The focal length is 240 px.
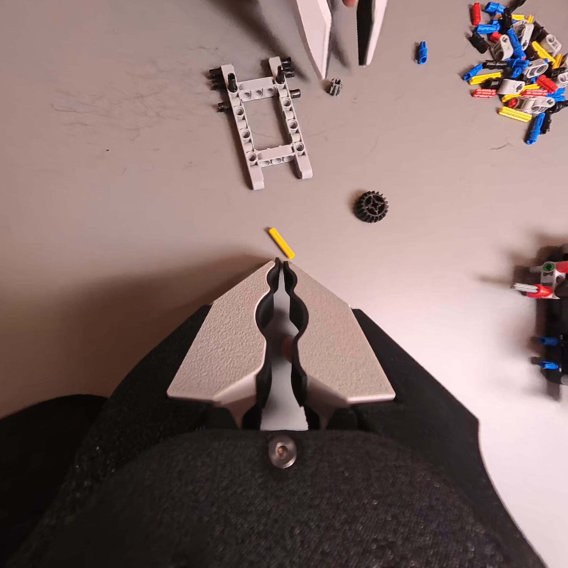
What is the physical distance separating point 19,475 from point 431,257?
0.264m

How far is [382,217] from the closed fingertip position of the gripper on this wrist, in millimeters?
72

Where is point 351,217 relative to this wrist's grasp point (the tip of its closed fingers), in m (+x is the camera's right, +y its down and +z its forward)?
(0.046, -0.031, 0.011)

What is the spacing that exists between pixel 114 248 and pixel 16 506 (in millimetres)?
136

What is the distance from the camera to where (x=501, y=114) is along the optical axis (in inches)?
7.09

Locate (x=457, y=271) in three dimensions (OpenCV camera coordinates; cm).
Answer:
(12.1, -0.9, 16.7)

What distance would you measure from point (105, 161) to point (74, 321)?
0.102m

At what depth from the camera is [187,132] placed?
0.159 metres

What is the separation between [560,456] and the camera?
0.528 feet

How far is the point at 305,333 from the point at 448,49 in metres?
0.249

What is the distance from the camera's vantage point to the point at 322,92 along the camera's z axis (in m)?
0.170

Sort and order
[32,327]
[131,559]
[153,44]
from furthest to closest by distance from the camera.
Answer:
[153,44], [32,327], [131,559]

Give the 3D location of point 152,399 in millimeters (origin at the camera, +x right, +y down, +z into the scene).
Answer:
(-35, 30, 63)

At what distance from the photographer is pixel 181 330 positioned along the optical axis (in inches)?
3.31

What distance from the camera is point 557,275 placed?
152 mm

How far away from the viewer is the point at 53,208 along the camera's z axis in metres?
0.148

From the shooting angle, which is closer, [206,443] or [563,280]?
[206,443]

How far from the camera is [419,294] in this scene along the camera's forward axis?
0.535ft

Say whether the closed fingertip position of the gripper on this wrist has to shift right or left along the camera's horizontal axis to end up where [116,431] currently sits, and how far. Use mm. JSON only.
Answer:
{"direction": "left", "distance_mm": 39}

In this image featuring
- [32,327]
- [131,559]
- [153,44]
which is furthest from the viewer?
[153,44]

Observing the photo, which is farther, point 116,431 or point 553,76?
point 553,76

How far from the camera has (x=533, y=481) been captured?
158 millimetres

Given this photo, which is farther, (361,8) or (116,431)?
(361,8)

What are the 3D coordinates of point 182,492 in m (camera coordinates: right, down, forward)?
(-0.019, 0.038, 0.044)

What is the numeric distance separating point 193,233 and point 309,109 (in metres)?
0.120

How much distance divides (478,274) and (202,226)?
0.634 ft

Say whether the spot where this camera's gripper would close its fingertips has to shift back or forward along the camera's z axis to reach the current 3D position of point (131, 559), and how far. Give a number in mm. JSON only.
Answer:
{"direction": "back", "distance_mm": 116}
